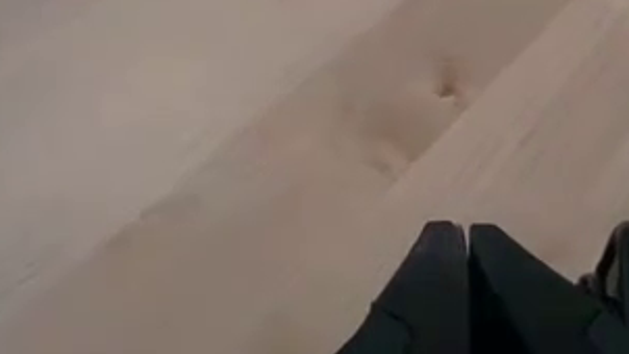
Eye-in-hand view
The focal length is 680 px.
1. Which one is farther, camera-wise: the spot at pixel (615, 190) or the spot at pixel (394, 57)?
The spot at pixel (394, 57).
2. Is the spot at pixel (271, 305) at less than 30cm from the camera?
Yes.
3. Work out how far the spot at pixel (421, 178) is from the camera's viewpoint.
18.9cm.
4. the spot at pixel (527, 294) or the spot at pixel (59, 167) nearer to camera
The spot at pixel (527, 294).
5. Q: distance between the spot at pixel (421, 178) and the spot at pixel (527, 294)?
11.2cm.
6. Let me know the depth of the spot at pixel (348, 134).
19.8cm.
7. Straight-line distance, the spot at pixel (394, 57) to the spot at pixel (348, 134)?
3.5cm.
